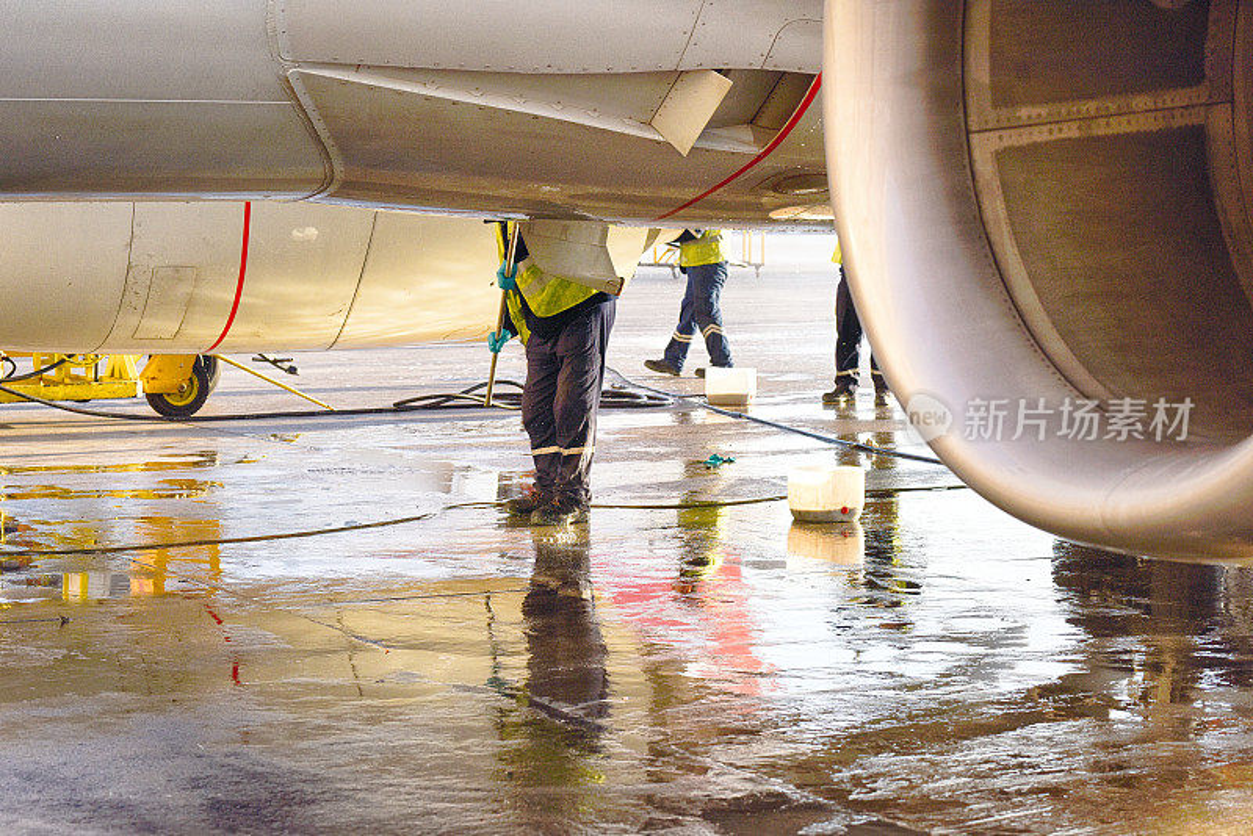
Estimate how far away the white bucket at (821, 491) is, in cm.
729.3
